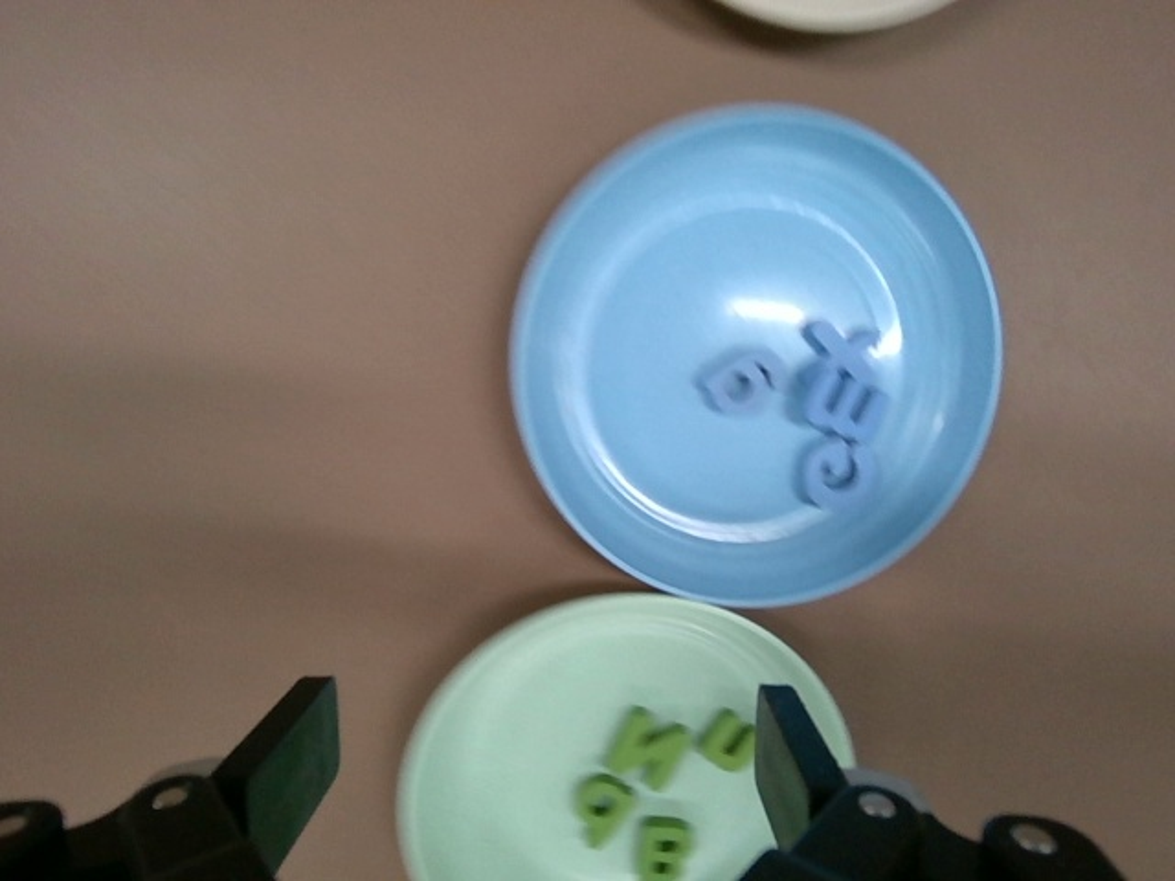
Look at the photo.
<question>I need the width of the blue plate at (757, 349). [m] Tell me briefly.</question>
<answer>The blue plate at (757, 349) is approximately 0.202 metres in width.</answer>
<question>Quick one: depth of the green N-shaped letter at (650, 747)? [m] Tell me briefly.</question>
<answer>In this image, the depth of the green N-shaped letter at (650, 747) is roughly 0.319 metres.</answer>
